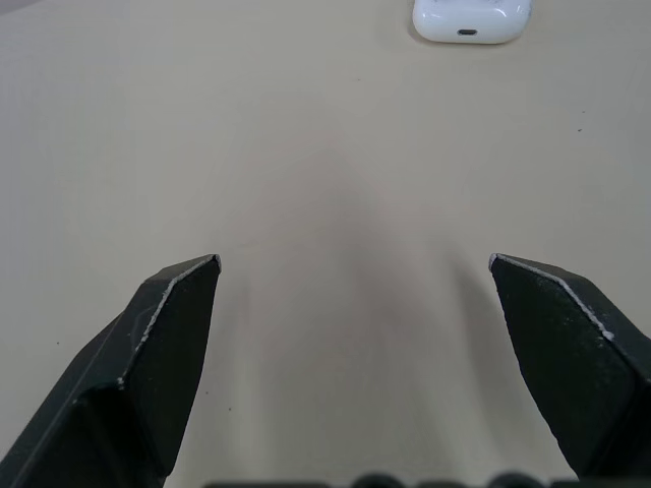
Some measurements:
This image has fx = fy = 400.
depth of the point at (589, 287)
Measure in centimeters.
From the viewpoint of this photo, the point at (589, 287) is 7.2 cm away.
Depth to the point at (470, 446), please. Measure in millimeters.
In this image, the depth of the point at (470, 446) is roughly 98 mm.
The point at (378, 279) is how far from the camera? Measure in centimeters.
The distance from the camera to the point at (378, 279) is 12.3 cm.
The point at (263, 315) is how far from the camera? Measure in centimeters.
The estimated depth of the point at (263, 315) from the camera is 11.9 cm.
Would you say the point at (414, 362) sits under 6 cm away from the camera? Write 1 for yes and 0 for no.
0
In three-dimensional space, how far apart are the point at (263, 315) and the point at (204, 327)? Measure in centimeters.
distance from the point at (263, 315) to the point at (204, 327) is roughly 3.1 cm
